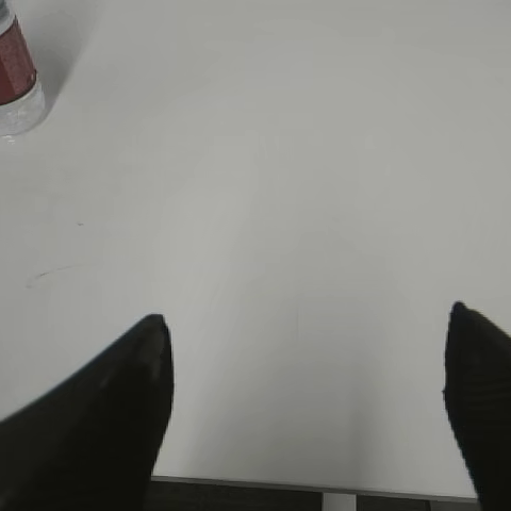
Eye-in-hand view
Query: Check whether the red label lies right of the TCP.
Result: no
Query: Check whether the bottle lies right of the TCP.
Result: no
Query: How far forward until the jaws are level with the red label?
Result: about 29.1 centimetres
